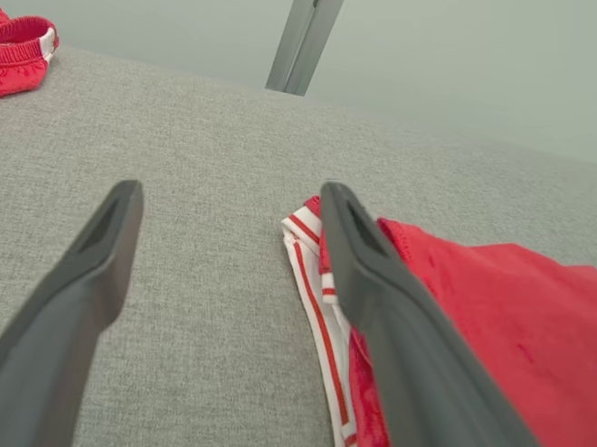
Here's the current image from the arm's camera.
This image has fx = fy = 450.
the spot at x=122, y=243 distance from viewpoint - 3 inches
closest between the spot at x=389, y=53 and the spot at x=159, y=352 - The spot at x=159, y=352
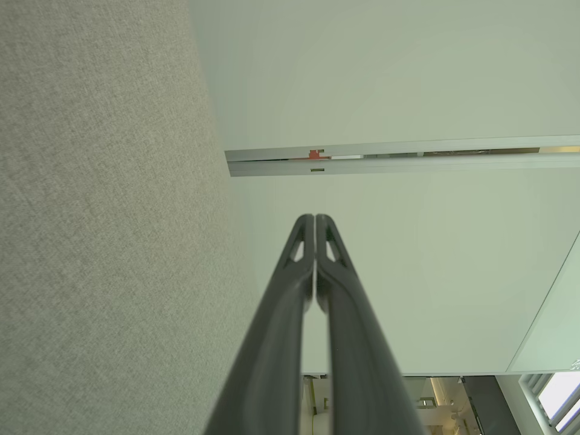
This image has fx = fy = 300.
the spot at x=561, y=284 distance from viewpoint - 36 inches
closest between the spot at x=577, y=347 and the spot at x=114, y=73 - The spot at x=114, y=73
